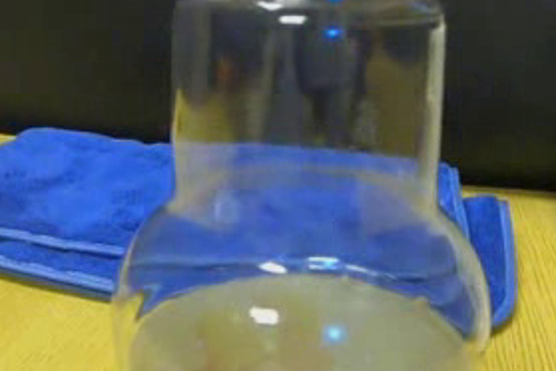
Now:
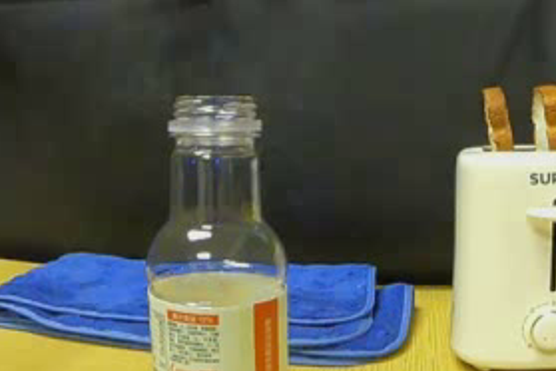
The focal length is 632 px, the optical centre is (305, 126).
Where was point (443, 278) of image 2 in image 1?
[533, 189]
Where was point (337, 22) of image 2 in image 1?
out of view
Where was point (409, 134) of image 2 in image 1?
out of view
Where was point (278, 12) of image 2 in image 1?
out of view
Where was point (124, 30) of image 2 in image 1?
out of view
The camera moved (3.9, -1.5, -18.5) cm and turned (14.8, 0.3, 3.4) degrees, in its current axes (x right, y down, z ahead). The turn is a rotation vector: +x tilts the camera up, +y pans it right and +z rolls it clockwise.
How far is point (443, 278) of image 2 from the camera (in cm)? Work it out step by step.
Same point in image 1: (533, 189)
Lens distortion: too large to triangulate
Depth ≈ 62.6 cm
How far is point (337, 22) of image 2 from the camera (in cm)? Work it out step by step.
Same point in image 1: out of view, so can't triangulate
Depth ≈ 61.9 cm
